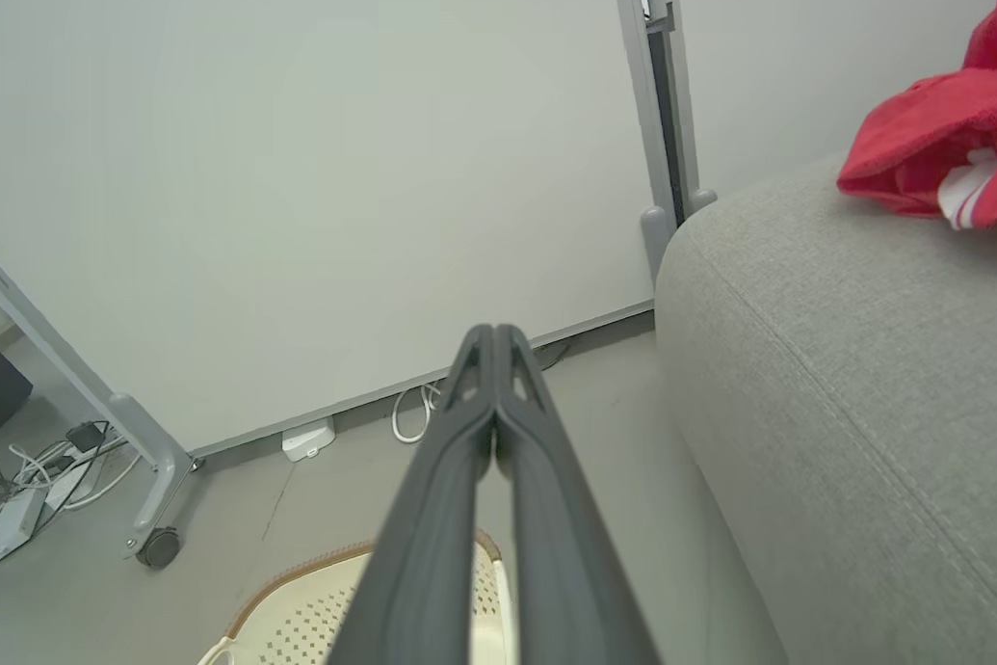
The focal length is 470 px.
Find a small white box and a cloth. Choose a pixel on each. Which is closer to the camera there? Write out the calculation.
Small white box: at (311, 437), depth ≈ 87.8 cm
Cloth: at (983, 147), depth ≈ 25.9 cm
Depths: 25.9 < 87.8
Answer: cloth
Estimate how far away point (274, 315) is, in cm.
74.9
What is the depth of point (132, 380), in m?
0.788
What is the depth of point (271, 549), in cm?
72.3
